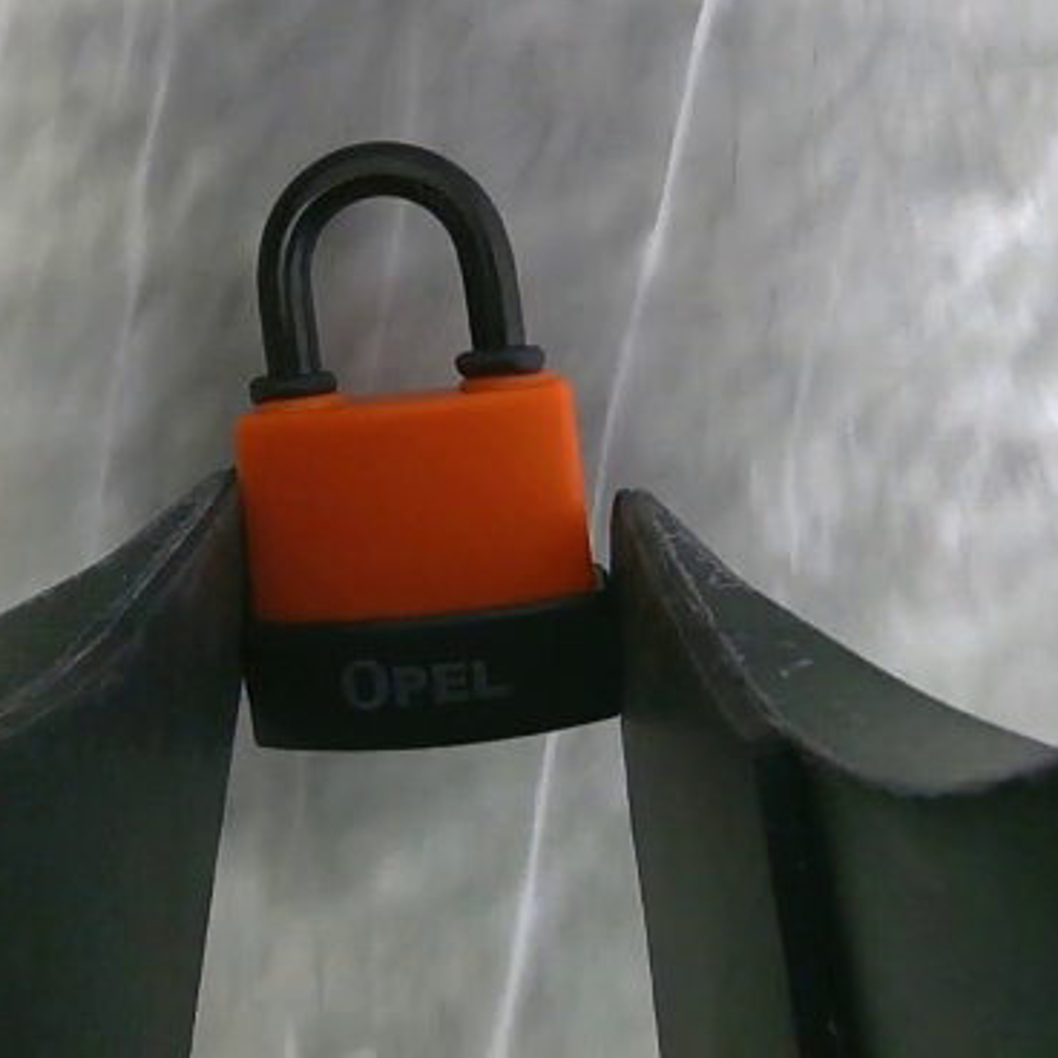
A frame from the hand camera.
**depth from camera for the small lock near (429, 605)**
13.1 cm

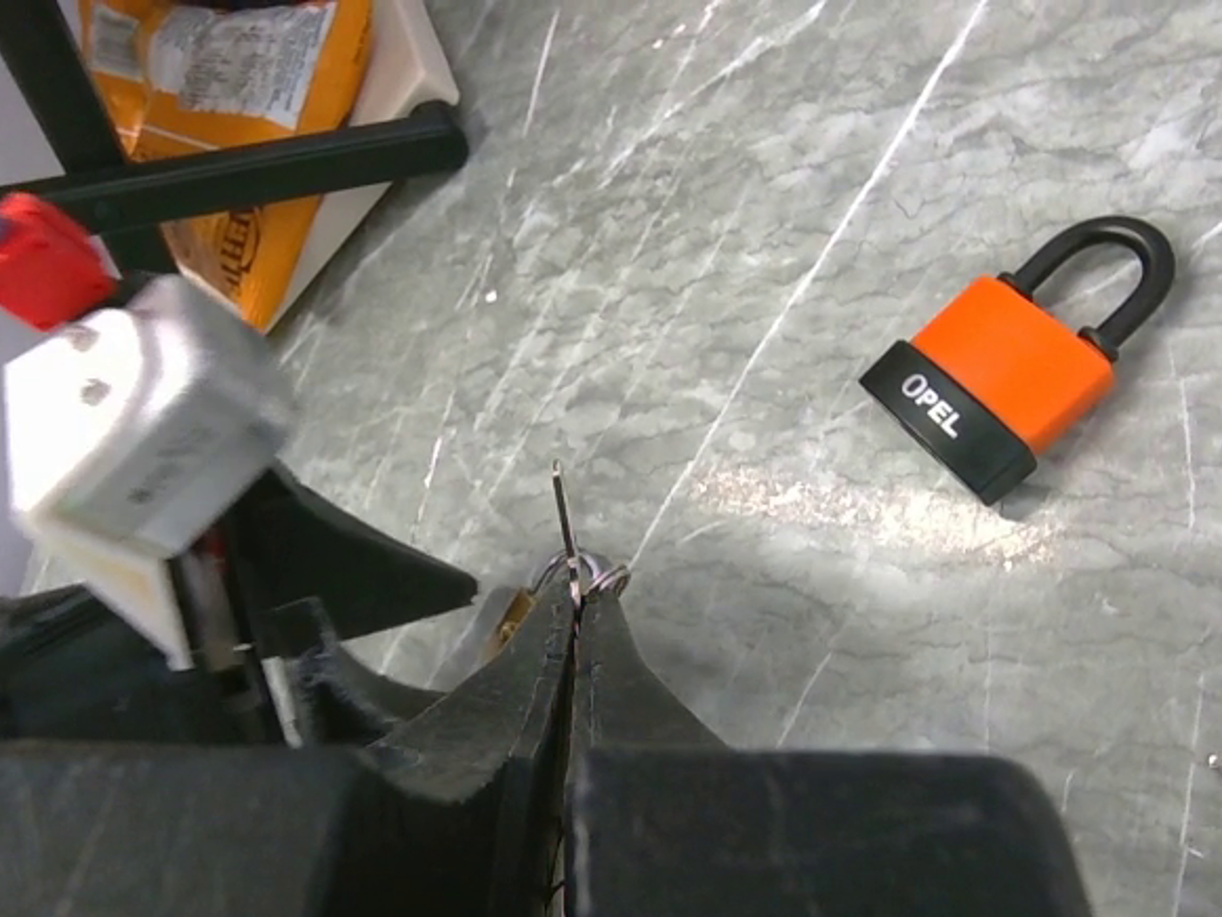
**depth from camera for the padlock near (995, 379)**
19.6 cm

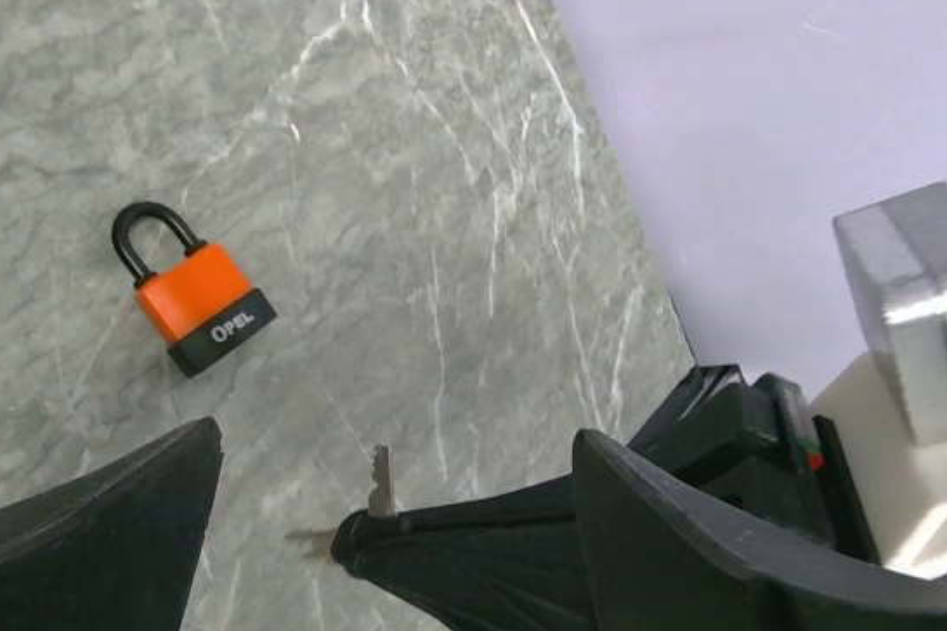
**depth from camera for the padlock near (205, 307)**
28.1 cm

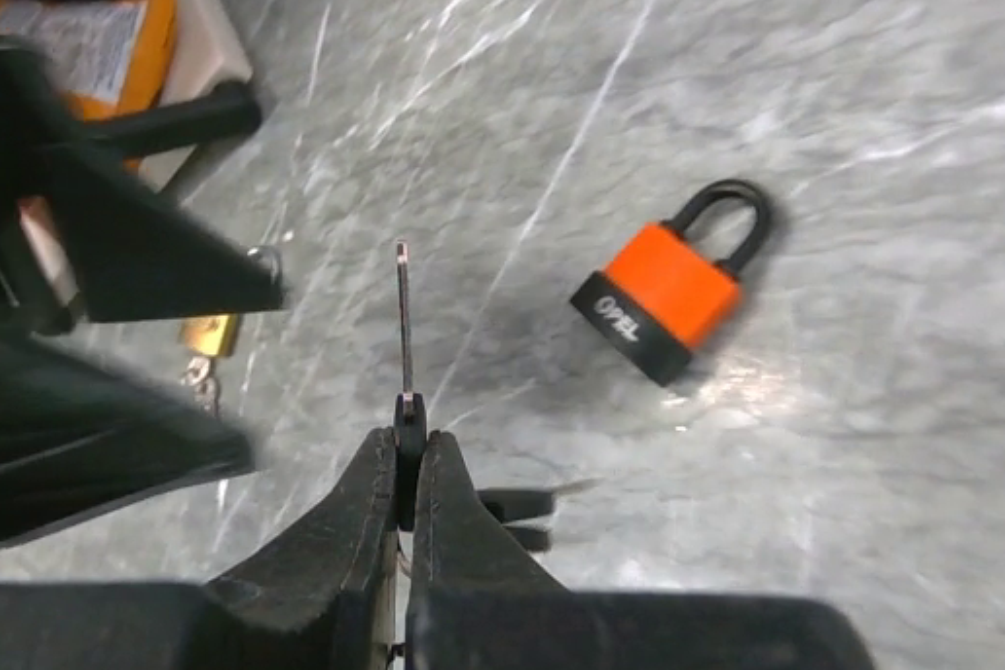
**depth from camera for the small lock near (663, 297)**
25.8 cm

